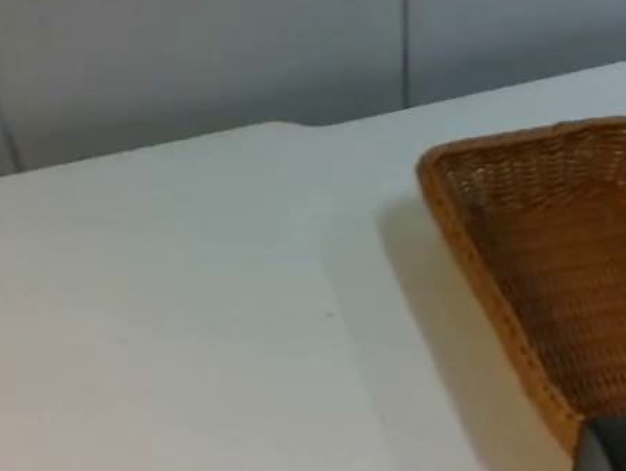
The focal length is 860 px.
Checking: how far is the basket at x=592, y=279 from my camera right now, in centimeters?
roughly 64.2 centimeters

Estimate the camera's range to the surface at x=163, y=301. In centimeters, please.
roughly 66.5 centimeters

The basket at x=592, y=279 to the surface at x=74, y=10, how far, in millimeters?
roughly 494 millimeters

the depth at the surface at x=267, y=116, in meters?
roughly 0.883 meters

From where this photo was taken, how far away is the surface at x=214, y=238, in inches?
roughly 28.4 inches

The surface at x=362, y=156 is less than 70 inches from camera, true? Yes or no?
yes

